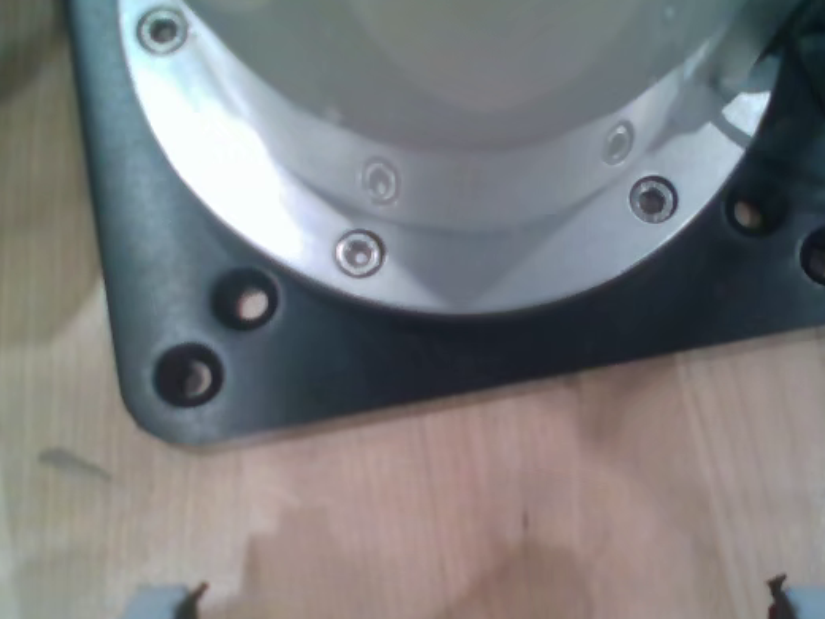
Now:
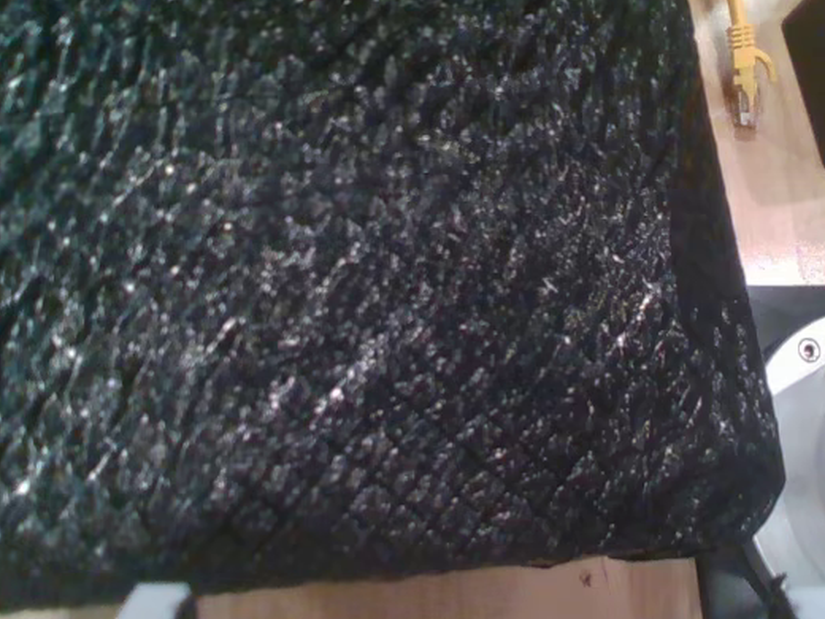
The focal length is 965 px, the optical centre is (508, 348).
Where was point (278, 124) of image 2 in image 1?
out of view
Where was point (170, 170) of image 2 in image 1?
out of view
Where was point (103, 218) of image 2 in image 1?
out of view
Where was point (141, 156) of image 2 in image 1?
out of view
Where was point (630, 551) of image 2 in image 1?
out of view
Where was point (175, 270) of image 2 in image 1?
out of view
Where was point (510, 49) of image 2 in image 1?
out of view
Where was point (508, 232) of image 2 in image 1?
out of view
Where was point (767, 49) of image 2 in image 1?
out of view
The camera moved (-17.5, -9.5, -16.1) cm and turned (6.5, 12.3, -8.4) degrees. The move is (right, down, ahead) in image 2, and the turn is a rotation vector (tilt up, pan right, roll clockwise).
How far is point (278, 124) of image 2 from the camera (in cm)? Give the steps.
Same point in image 1: out of view, so can't triangulate
Estimated depth ~ 22.0 cm
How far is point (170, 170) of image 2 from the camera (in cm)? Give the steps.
Same point in image 1: out of view, so can't triangulate
Estimated depth ~ 21.0 cm
